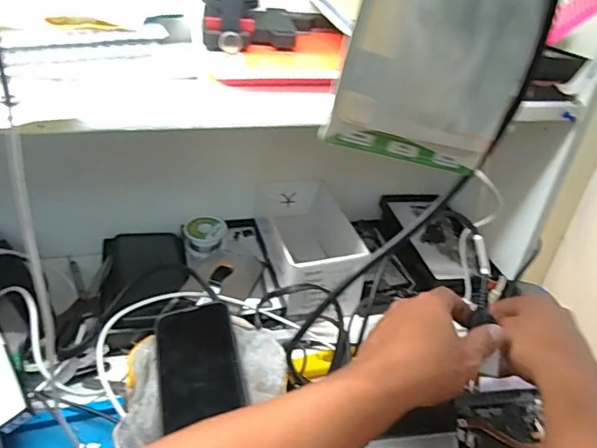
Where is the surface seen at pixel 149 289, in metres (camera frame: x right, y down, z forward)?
(-0.164, 0.071, 0.537)

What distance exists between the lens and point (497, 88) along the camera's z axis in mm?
262

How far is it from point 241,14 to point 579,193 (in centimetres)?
125.3

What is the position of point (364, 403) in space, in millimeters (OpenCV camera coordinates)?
(42, 116, 315)

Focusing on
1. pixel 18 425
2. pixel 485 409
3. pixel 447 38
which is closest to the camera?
pixel 447 38

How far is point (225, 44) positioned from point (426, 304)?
28.4 cm

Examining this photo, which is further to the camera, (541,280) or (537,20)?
(541,280)

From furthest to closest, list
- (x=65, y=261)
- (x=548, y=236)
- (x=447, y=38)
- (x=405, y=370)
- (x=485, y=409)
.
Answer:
(x=548, y=236), (x=65, y=261), (x=485, y=409), (x=405, y=370), (x=447, y=38)

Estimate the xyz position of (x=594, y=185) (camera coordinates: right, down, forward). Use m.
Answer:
(0.813, -0.106, 1.332)

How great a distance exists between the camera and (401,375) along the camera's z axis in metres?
0.336

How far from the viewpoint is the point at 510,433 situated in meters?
0.456

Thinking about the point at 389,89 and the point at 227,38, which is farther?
the point at 227,38

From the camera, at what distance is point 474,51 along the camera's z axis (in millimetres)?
243

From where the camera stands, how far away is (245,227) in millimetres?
685

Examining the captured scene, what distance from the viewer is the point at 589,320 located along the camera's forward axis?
4.736 ft

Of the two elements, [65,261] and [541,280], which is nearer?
[65,261]

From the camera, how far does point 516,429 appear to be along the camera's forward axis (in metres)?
0.460

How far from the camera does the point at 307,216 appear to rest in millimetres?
688

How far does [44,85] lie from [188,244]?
28.6 centimetres

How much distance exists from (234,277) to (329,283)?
0.123 m

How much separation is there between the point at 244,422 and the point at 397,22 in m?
0.232

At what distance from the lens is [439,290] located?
0.434m

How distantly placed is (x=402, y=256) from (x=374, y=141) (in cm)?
44.2
